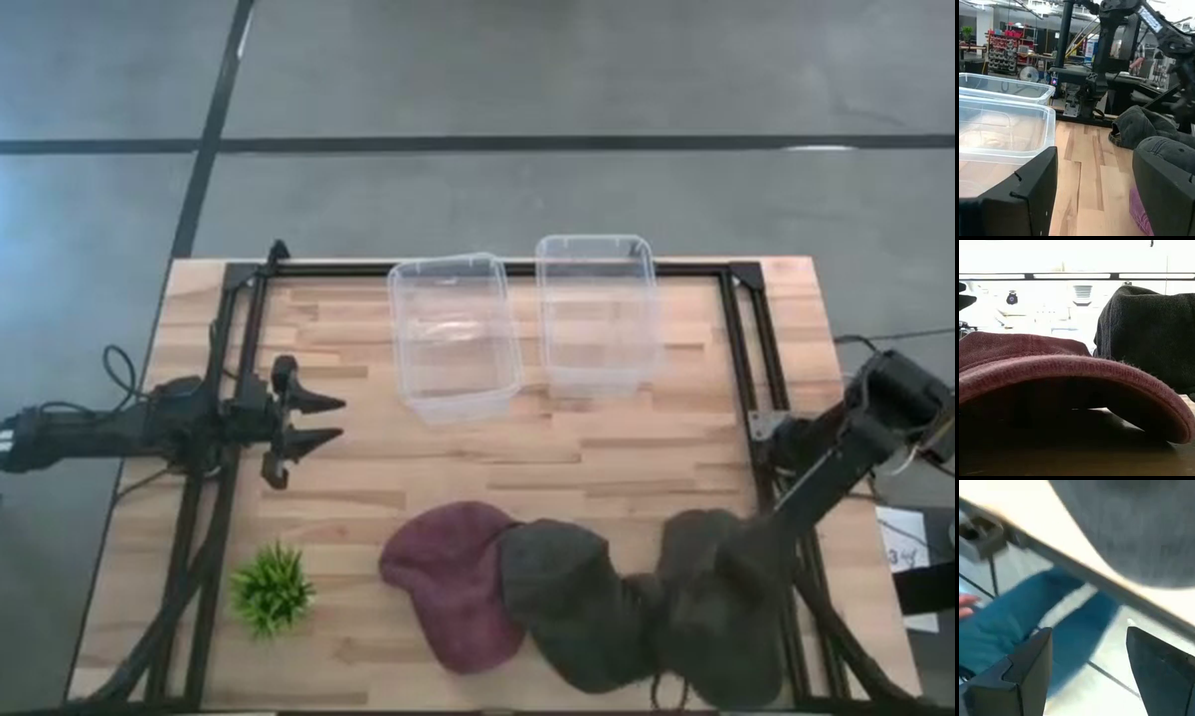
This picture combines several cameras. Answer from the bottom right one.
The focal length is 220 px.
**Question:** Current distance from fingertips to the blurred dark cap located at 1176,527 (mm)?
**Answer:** 91 mm.

